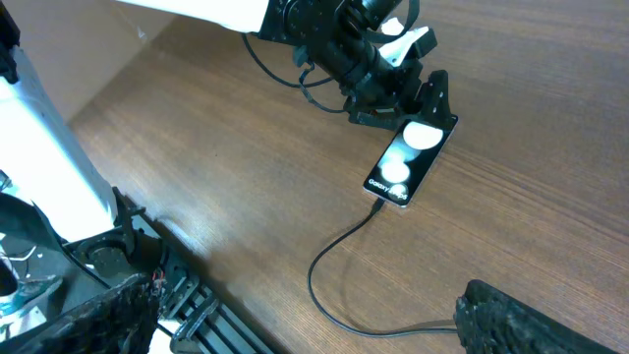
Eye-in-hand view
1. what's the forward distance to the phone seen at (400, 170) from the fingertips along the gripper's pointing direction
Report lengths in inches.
13.7 in
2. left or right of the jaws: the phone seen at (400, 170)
right
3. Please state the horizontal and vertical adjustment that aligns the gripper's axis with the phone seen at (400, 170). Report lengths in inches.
right by 4.9 in / down by 4.4 in
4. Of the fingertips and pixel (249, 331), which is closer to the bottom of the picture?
pixel (249, 331)
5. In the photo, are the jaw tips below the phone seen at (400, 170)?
yes
